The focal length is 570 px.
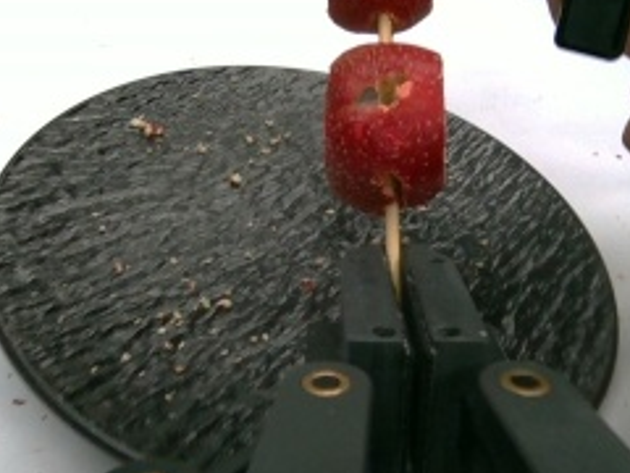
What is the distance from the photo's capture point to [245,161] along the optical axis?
233mm

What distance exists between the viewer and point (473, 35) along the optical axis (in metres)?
0.416

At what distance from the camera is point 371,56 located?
95mm

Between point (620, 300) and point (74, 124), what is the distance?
8.77 inches

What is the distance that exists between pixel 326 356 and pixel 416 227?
0.147 metres

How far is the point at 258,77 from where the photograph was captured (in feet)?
0.874

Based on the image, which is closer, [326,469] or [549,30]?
[326,469]

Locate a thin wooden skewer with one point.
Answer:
[389,243]

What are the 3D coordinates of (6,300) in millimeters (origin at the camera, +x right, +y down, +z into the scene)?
(-80, 17, 150)

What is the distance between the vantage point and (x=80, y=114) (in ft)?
0.714

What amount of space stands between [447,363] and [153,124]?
18.7 cm

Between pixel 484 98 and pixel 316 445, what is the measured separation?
318mm

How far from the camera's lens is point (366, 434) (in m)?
0.062

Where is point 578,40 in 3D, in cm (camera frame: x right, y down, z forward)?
(6.9, -5.1, 14.9)

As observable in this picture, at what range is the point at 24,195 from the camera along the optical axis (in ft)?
0.596

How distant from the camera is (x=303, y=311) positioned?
0.181 metres

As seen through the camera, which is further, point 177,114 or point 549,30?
point 549,30

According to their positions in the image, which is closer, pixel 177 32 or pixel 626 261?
pixel 626 261
